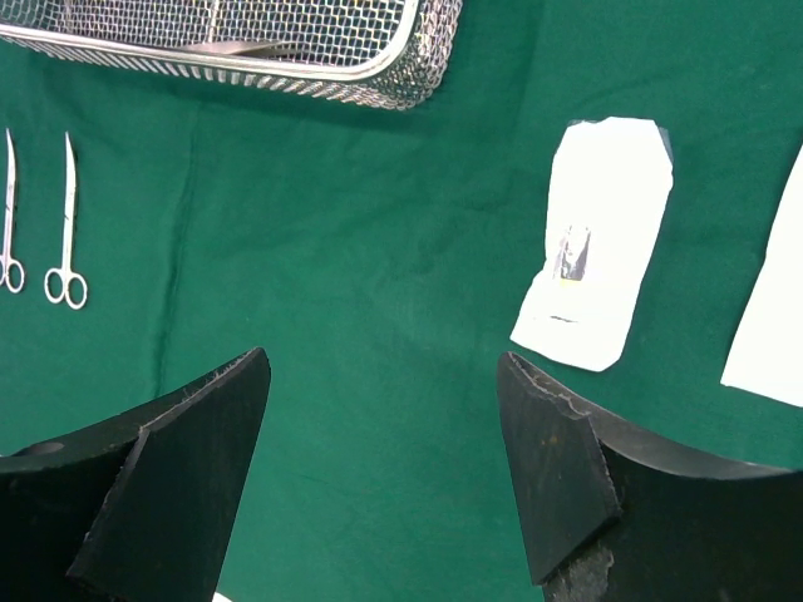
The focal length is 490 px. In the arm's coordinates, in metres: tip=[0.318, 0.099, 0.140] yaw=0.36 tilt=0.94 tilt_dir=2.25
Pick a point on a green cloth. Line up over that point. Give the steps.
Green cloth: pixel (364, 243)
Spot straight below the gripper: (483, 337)
Error right in the image: about -0.070 m
Error up in the image: about 0.052 m
Image right, in the arm's axes = (cos(yaw), sin(yaw)) = (cos(0.36), sin(0.36)) = (0.936, 0.352)
Image up, in the arm's axes = (-sin(yaw), cos(yaw)) = (-0.352, 0.936)
Move = error right * image right + error up * image up = -0.070 * (0.936, 0.352) + 0.052 * (-0.352, 0.936) = (-0.084, 0.024) m
Target = tip + move = (0.318, 0.099) + (-0.084, 0.024) = (0.234, 0.123) m
Distance to move = sqrt((-0.084)^2 + 0.024^2) = 0.087 m
Lined up before the move (within 0.02 m)? 0.087 >= 0.02, so no
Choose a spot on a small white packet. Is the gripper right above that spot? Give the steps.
Small white packet: pixel (611, 166)
Spot straight below the gripper: (483, 337)
Error right in the image: about 0.063 m
Error up in the image: about 0.081 m
Image right, in the arm's axes = (cos(yaw), sin(yaw)) = (cos(0.36), sin(0.36)) = (0.936, 0.352)
Image up, in the arm's axes = (-sin(yaw), cos(yaw)) = (-0.352, 0.936)
Move = error right * image right + error up * image up = 0.063 * (0.936, 0.352) + 0.081 * (-0.352, 0.936) = (0.030, 0.098) m
Target = tip + move = (0.318, 0.099) + (0.030, 0.098) = (0.348, 0.197) m
Distance to move = sqrt(0.030^2 + 0.098^2) = 0.102 m
Lined up (within 0.02 m)? 0.102 >= 0.02, so no
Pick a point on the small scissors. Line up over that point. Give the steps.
Small scissors: pixel (68, 276)
Spot straight below the gripper: (483, 337)
Error right in the image: about -0.343 m
Error up in the image: about 0.038 m
Image right, in the arm's axes = (cos(yaw), sin(yaw)) = (cos(0.36), sin(0.36)) = (0.936, 0.352)
Image up, in the arm's axes = (-sin(yaw), cos(yaw)) = (-0.352, 0.936)
Move = error right * image right + error up * image up = -0.343 * (0.936, 0.352) + 0.038 * (-0.352, 0.936) = (-0.334, -0.085) m
Target = tip + move = (0.318, 0.099) + (-0.334, -0.085) = (-0.016, 0.014) m
Distance to move = sqrt((-0.334)^2 + (-0.085)^2) = 0.345 m
Lined up before the move (within 0.02 m)? 0.345 >= 0.02, so no
